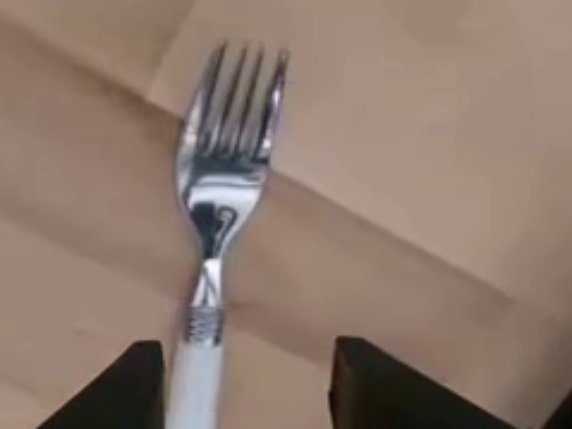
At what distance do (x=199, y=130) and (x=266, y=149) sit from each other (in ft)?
0.061

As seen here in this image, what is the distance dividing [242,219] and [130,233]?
0.031m

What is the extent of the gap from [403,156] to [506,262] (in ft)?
0.154

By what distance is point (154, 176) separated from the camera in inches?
8.00

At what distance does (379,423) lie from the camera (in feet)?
0.292

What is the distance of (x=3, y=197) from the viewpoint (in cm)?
19.6

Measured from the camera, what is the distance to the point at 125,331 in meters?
0.216

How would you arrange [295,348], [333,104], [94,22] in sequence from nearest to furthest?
[94,22] < [333,104] < [295,348]

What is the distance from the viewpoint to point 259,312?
0.732 feet

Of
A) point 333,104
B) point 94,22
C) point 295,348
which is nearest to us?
point 94,22

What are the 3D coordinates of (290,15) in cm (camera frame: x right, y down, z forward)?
(0.0, -5.0, 19.7)

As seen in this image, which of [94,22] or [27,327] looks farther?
[27,327]

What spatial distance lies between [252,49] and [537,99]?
7.9 cm

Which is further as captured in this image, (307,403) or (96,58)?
(307,403)

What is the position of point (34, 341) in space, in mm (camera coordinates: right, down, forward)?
(-71, 36, 212)

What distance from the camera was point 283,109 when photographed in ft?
0.672

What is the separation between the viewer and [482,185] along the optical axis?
224mm

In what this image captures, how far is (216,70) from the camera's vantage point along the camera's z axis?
7.79 inches

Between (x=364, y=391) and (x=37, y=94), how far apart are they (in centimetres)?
13.1

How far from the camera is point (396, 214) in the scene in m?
0.222

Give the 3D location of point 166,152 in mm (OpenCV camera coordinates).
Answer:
(-32, -16, 202)

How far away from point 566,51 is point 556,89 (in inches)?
0.40
